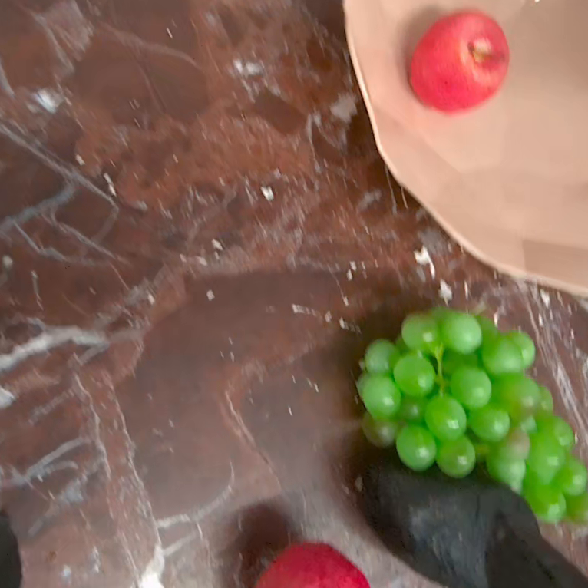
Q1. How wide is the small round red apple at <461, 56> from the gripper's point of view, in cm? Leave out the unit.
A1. 5.3

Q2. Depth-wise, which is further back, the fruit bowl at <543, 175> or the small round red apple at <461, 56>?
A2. fruit bowl

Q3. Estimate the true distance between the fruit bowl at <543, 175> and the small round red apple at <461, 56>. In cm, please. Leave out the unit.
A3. 11.0

